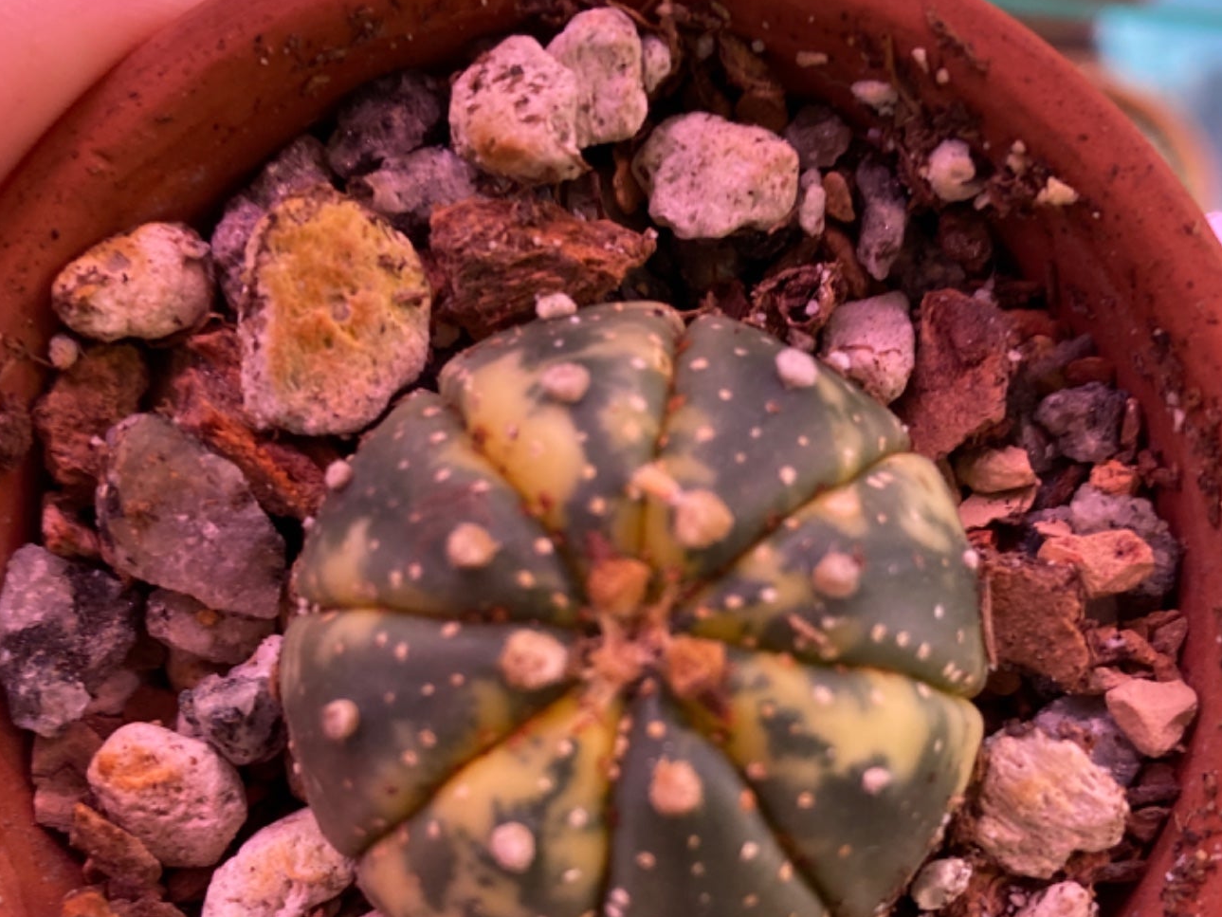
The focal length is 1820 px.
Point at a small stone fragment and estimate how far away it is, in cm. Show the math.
Position in the image: (330, 316)
Edge pixels: (320, 432), (340, 193)
Apparent size = √((340 - 320)² + (432 - 193)²) = 240 px
Real size ≈ 1.1 cm
Distance = focal length · real size / apparent size = 1820 · 1.1 / 240 = 8.3 cm
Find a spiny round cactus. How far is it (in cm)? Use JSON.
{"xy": [631, 663], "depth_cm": 7.0}
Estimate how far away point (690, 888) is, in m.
0.071
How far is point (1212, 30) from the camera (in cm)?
15.1
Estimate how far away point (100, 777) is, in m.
0.089
